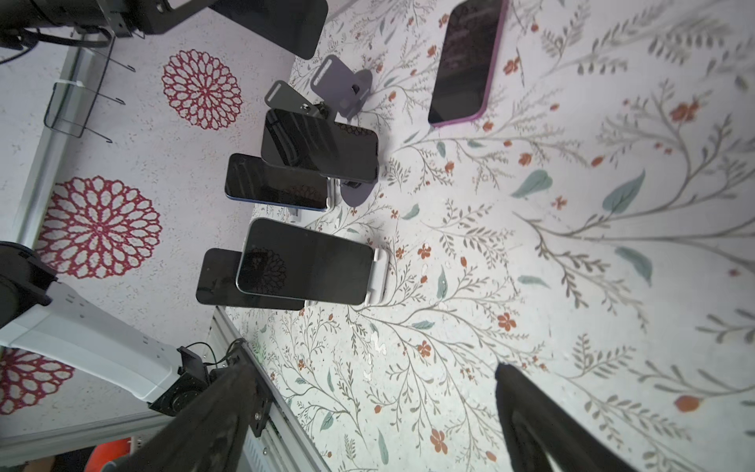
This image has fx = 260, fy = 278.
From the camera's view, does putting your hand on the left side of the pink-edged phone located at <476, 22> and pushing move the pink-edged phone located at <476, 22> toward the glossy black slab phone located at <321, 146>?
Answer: No
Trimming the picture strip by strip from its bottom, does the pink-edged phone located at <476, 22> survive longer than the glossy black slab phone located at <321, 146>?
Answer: Yes
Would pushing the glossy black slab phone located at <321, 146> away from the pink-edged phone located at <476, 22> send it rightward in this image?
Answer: No
